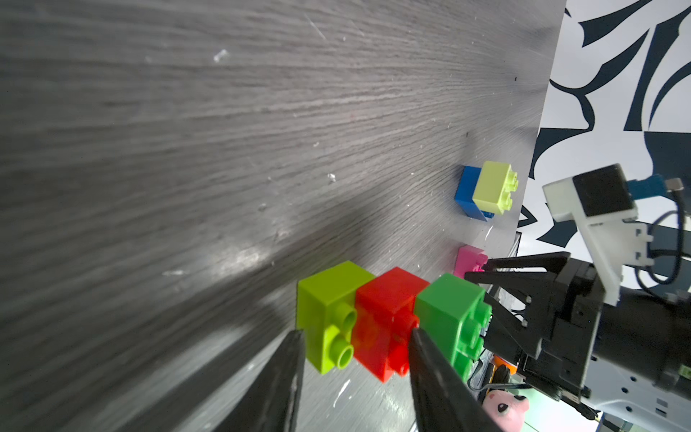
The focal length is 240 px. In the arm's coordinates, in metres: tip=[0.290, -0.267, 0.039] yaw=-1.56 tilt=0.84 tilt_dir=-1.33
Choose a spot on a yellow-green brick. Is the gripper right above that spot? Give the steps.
Yellow-green brick: pixel (329, 299)
Going straight down, the gripper lands at: (351, 344)
Gap right in the image: about -0.006 m
Gap up in the image: about 0.020 m
Image right, in the arm's axes = (cos(yaw), sin(yaw)) = (cos(-1.56), sin(-1.56)) = (0.011, -1.000)
Image up, in the arm's axes = (-sin(yaw), cos(yaw)) = (1.000, 0.011)
Move = gap right * image right + gap up * image up = -0.006 * (0.011, -1.000) + 0.020 * (1.000, 0.011) = (0.020, 0.006) m
Target = tip + move = (0.290, -0.267) + (0.020, 0.006) = (0.310, -0.261) m
Distance to move = sqrt(0.020^2 + 0.006^2) = 0.021 m
Lined up (within 0.02 m)? 0.021 >= 0.02, so no
